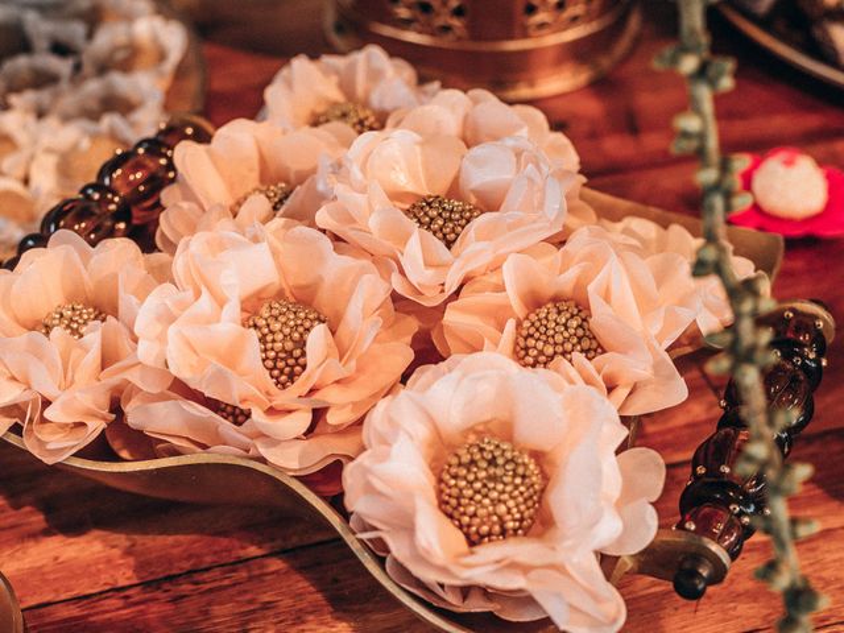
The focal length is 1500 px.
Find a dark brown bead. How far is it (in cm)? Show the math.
Position in the image: (90, 218)
Edges: (41, 222), (129, 216)
Size in pixels = sqrt((129 - 41)**2 + (222 - 216)**2) = 88 px
Physical size ~ 3.1 cm
Depth = focal length * physical size / size in pixels = 1500 * 3.1 / 88 = 52.8 cm
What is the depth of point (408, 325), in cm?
46.5
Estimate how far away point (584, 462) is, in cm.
40.3
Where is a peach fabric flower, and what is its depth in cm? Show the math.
Position in the image: (245, 365)
Edges: (143, 358), (412, 334)
Size in pixels = sqrt((412 - 143)**2 + (358 - 334)**2) = 270 px
Physical size ~ 8.0 cm
Depth = focal length * physical size / size in pixels = 1500 * 8.0 / 270 = 44.4 cm
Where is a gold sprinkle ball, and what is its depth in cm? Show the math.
Position in the image: (491, 491)
Edges: (443, 466), (536, 516)
Size in pixels = sqrt((536 - 443)**2 + (516 - 466)**2) = 106 px
Physical size ~ 2.9 cm
Depth = focal length * physical size / size in pixels = 1500 * 2.9 / 106 = 41.0 cm
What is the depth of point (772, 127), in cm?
67.6
